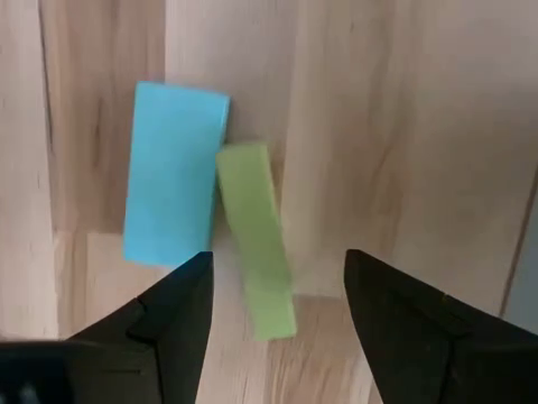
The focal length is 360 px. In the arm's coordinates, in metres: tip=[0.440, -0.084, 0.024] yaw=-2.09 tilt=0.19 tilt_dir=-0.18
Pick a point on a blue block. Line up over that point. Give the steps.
Blue block: pixel (181, 113)
Where the gripper would land: (283, 261)
Error right in the image ~ -0.034 m
Error up in the image ~ 0.045 m
Image right, in the arm's axes = (cos(yaw), sin(yaw)) = (cos(-2.09), sin(-2.09)) = (-0.496, -0.868)
Image up, in the arm's axes = (-sin(yaw), cos(yaw)) = (0.868, -0.496)
Move = error right * image right + error up * image up = -0.034 * (-0.496, -0.868) + 0.045 * (0.868, -0.496) = (0.056, 0.007) m
New position = tip + move = (0.440, -0.084) + (0.056, 0.007) = (0.496, -0.077) m
Distance to move = sqrt(0.056**2 + 0.007**2) = 0.056 m
Lined up already (within 0.02 m)? 0.056 >= 0.02, so no
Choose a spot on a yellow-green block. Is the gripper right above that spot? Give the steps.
Yellow-green block: pixel (243, 158)
Where the gripper would land: (283, 261)
Error right in the image ~ -0.013 m
Error up in the image ~ 0.031 m
Image right, in the arm's axes = (cos(yaw), sin(yaw)) = (cos(-2.09), sin(-2.09)) = (-0.496, -0.868)
Image up, in the arm's axes = (-sin(yaw), cos(yaw)) = (0.868, -0.496)
Move = error right * image right + error up * image up = -0.013 * (-0.496, -0.868) + 0.031 * (0.868, -0.496) = (0.033, -0.004) m
New position = tip + move = (0.440, -0.084) + (0.033, -0.004) = (0.473, -0.088) m
Distance to move = sqrt(0.033**2 + (-0.004)**2) = 0.033 m
Lined up (within 0.02 m)? 0.033 >= 0.02, so no
